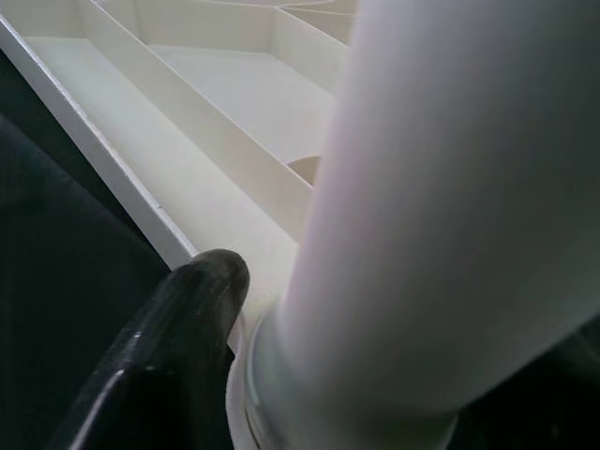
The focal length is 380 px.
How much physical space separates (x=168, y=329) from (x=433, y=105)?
51 mm

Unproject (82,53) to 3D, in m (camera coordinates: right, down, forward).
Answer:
(-0.135, -0.102, 0.237)

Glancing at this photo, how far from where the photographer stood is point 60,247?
142mm

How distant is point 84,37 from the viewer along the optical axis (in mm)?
249

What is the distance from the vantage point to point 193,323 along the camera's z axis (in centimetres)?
6.4

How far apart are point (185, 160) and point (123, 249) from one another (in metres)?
0.055

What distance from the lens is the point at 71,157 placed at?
17.3cm

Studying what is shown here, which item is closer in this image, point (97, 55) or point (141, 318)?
point (141, 318)

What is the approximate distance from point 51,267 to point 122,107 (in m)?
0.104

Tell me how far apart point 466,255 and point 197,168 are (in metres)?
0.146

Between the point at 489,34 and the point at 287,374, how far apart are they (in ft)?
0.197

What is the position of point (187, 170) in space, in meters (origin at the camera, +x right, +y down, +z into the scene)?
(-0.052, -0.022, 0.176)

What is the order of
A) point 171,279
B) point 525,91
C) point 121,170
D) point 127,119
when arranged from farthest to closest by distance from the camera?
point 127,119
point 121,170
point 171,279
point 525,91

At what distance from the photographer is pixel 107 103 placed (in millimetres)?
206

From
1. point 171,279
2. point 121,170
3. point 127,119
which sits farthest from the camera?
point 127,119

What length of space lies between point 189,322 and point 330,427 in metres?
0.030

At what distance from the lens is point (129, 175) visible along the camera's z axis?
0.139m

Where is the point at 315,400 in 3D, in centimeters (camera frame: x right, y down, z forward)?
(0.3, 3.1, 6.5)

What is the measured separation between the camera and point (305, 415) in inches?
2.61

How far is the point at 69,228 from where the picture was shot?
14.8 cm

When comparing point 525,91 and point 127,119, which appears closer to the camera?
point 525,91

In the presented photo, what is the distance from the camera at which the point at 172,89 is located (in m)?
0.197
